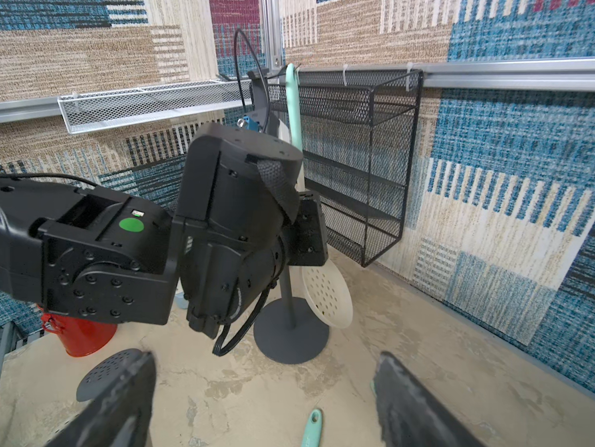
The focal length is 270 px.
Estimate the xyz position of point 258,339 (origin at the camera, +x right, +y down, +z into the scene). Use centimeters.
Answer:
(-7.4, 19.7, 48.8)

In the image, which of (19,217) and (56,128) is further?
(56,128)

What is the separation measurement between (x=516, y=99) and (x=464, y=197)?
0.150 metres

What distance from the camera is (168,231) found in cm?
18.5

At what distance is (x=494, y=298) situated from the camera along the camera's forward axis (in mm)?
517

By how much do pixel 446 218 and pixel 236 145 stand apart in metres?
0.494

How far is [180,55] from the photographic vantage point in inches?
22.15

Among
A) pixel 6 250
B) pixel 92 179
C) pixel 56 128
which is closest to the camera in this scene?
pixel 6 250

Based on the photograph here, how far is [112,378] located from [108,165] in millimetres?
397

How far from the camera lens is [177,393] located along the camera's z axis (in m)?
0.410

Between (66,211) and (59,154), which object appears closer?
(66,211)

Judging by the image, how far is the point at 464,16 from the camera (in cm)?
40.3

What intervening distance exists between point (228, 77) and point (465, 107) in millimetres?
497

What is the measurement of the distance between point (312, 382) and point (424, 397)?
0.400 m

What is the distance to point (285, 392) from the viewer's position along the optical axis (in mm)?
418

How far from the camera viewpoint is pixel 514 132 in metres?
0.417

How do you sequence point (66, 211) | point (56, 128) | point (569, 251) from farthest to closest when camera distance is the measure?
point (56, 128)
point (569, 251)
point (66, 211)

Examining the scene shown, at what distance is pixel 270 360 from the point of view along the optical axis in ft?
1.508

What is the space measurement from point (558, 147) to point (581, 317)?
230 mm

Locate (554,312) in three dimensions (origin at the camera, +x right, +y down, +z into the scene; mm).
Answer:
(383, 124, 460)

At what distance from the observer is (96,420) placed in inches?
2.37

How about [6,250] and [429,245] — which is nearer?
[6,250]

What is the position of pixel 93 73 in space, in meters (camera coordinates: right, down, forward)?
(-0.397, -0.272, 0.472)
